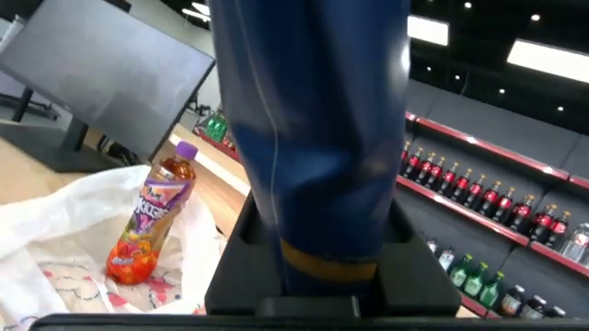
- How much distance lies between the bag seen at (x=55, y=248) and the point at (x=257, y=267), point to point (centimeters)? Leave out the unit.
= 49.2
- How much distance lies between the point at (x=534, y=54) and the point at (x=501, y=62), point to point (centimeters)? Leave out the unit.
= 28.4
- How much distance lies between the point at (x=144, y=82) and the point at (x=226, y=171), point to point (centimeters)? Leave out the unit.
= 34.3
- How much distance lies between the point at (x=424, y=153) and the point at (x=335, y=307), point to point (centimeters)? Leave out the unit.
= 219.0
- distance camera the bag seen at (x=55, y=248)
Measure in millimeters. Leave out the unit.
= 425
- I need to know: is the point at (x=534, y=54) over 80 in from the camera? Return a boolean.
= true
